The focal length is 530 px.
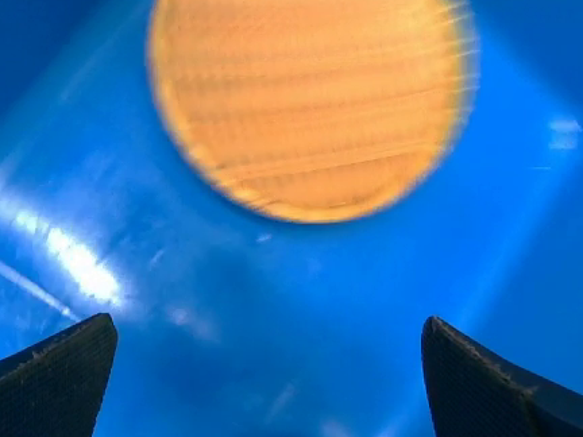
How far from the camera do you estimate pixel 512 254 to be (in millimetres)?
384

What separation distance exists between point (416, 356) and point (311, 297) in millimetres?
87

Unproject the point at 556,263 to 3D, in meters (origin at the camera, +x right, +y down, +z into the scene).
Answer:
(0.175, 0.030, 0.348)

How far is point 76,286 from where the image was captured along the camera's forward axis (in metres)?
0.304

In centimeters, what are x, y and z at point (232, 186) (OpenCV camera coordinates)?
(-3.1, -1.6, 28.6)

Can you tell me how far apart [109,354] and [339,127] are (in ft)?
0.686

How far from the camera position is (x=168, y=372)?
1.025 feet

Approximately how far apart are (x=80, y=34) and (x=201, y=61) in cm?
8.0

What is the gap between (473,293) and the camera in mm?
376

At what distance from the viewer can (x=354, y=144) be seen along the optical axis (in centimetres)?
31.5

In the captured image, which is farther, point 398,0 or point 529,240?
point 529,240

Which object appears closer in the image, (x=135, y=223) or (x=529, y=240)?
(x=135, y=223)

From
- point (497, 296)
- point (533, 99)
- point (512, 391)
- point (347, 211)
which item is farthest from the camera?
point (533, 99)

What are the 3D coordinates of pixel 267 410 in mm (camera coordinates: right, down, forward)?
(-15, 122, 326)

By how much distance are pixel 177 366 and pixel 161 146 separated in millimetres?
135

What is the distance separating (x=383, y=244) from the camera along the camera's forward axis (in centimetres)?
36.3

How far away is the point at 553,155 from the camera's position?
40.7 cm

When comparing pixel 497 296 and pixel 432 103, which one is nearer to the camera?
pixel 432 103

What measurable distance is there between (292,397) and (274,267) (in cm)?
8.4

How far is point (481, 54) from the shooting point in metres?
0.399

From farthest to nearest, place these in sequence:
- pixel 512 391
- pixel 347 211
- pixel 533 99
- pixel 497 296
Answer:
pixel 533 99
pixel 497 296
pixel 347 211
pixel 512 391

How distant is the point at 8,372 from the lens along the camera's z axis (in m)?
0.096

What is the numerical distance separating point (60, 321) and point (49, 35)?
15.5 centimetres
